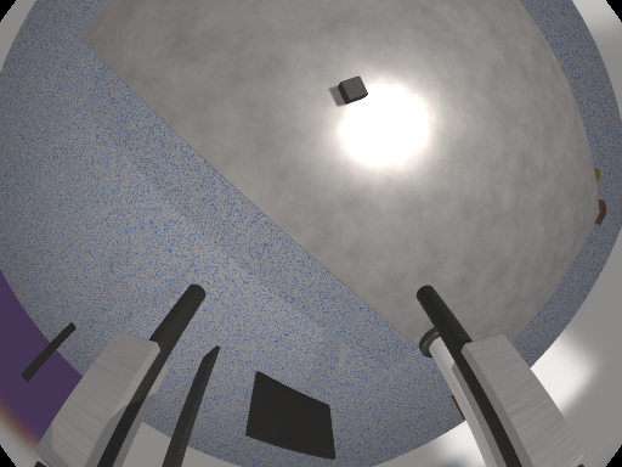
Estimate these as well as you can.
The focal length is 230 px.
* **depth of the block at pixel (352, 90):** 10.6 inches
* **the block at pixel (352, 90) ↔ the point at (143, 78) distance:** 13.7 inches
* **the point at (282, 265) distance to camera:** 52.5 inches
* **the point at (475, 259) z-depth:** 15.3 inches
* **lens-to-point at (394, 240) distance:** 14.5 inches
